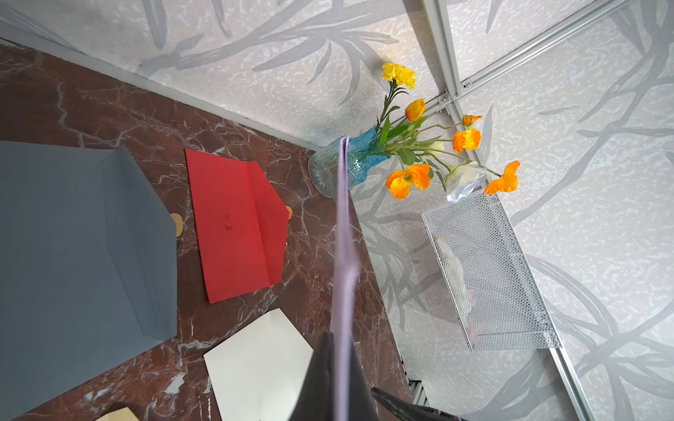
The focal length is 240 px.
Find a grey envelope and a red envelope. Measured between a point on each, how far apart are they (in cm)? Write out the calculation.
Grey envelope: at (72, 255), depth ≈ 23.0 cm
Red envelope: at (236, 226), depth ≈ 39.0 cm
Offset in the image plane ≈ 9.5 cm
Depth offset = 39.0 - 23.0 = 16.0 cm
Distance = √(offset in the image plane² + depth offset²) = √(9.5² + 16.0²) = 18.6 cm
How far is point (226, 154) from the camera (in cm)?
42.5
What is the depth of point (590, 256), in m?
0.551
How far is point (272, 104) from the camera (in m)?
0.523
